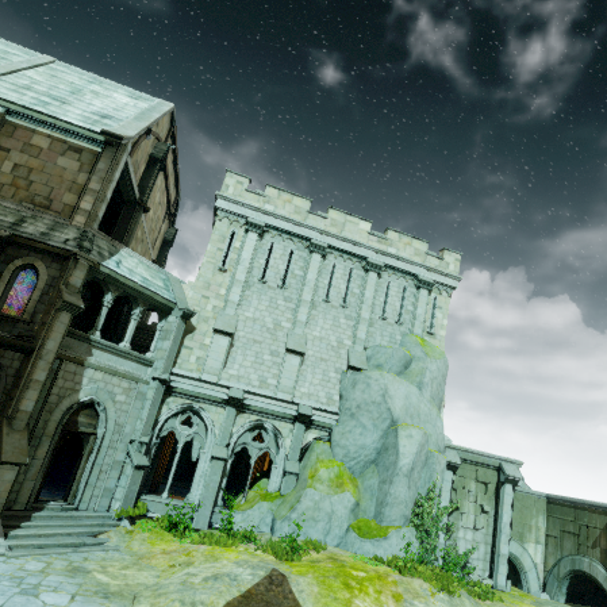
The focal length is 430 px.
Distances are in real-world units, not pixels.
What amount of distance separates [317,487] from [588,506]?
1323 cm

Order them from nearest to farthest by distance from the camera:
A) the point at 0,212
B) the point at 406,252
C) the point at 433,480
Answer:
the point at 0,212
the point at 433,480
the point at 406,252

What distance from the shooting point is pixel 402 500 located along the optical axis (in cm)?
1713

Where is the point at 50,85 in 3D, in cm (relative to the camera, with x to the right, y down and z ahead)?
(-1143, -986, 2128)

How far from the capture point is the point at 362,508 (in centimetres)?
1770

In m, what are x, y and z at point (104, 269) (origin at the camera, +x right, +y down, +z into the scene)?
(-7.40, -1.21, 17.02)

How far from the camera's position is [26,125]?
61.0 feet

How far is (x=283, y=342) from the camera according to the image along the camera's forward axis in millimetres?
20981

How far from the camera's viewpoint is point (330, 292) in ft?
73.9

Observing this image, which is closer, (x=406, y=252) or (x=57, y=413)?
(x=57, y=413)

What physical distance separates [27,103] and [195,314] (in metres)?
10.7

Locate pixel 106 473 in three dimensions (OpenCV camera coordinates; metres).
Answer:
(-7.51, 6.61, 16.96)

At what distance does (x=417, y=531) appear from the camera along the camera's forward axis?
17.2 metres

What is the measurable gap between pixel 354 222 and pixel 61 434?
16642 mm

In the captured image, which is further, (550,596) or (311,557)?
(550,596)

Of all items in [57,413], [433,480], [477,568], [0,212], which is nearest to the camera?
[57,413]

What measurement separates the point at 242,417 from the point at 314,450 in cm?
357

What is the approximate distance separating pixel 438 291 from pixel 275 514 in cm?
1445

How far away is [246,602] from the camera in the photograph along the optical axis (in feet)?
36.0

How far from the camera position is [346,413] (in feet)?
65.1

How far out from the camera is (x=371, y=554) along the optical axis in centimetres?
1607

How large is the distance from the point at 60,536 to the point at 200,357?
323 inches

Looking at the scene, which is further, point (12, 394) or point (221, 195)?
point (221, 195)
